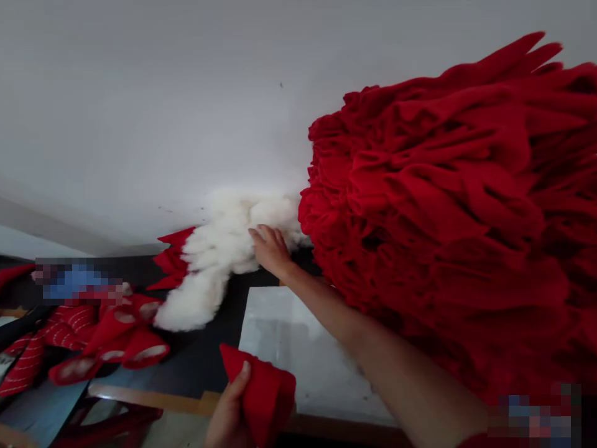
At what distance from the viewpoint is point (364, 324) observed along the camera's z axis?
264mm

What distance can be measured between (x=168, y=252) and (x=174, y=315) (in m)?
0.244

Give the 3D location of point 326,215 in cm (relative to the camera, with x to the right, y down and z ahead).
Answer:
(4.2, -1.8, 30.0)

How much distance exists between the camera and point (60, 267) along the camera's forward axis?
71.3 centimetres

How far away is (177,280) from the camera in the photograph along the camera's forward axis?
0.557 m

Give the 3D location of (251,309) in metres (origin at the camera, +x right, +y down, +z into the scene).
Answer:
(-0.124, 0.301, 0.511)

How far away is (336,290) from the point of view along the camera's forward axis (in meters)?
0.304

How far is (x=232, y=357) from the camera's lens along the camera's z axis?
1.025 ft

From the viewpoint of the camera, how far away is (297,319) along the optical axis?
47.7cm

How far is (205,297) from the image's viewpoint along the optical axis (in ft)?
1.544

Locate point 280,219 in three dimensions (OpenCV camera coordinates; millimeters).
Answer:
(-47, -16, 499)

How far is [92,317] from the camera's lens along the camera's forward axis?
0.535 m

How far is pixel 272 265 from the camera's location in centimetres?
37.3
